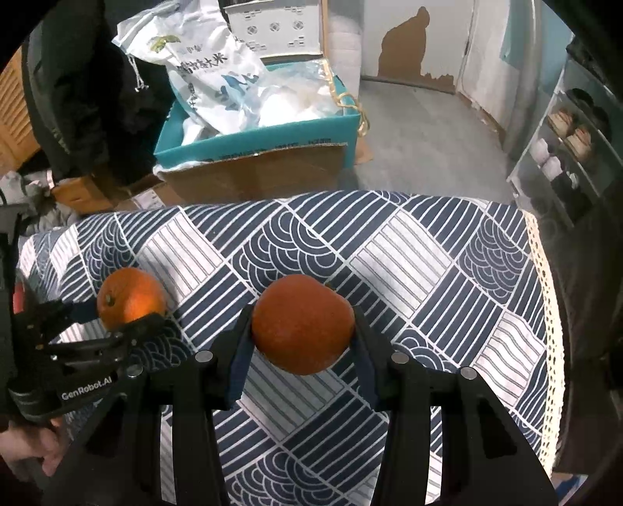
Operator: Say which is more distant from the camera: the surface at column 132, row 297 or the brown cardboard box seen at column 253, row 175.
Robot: brown cardboard box seen at column 253, row 175
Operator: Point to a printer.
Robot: not in this picture
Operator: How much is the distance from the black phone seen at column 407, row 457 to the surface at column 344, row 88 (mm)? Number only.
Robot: not in the image
